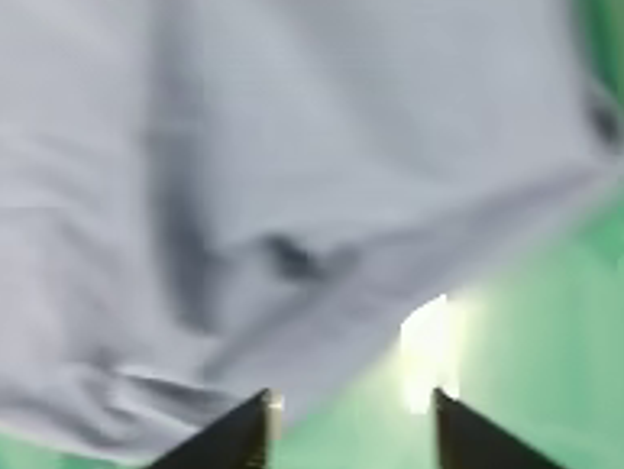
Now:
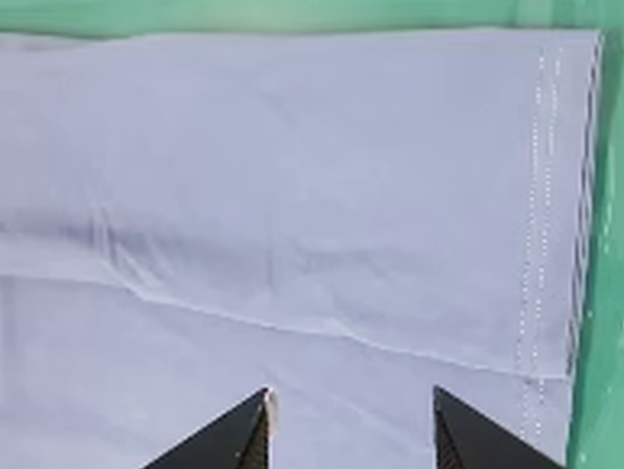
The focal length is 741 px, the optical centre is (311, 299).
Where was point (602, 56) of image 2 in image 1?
out of view
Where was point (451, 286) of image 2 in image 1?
[473, 141]
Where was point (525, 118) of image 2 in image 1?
out of view
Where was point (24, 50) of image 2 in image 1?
out of view
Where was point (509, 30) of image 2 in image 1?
out of view
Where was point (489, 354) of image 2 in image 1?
[536, 223]
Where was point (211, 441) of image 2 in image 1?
on the gripper
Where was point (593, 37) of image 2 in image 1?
out of view
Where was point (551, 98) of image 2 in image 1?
out of view
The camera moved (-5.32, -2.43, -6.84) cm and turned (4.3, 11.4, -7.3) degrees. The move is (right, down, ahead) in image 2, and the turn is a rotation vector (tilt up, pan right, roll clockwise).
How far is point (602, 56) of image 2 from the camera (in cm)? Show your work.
In image 1: out of view, so can't triangulate
Estimated depth ~ 30.1 cm
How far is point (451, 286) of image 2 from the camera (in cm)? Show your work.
In image 1: (473, 141)
Lens distortion: small
Corrected for the turn = (473, 141) rotated by (-4.3, -11.4, 7.3) degrees = (337, 213)
Disparity in x = 337 - 451 = -114 px
Pixels from centre = 337 - 311 = 26 px
Depth = (focal length * move right - pixels from centre * move ahead) / disparity = (741 * (-5.32) - 26 * (-6.84)) / (-114) = (-3942.12 - (-177.84)) / (-114) = -3764.28 / (-114) = 33.0 cm
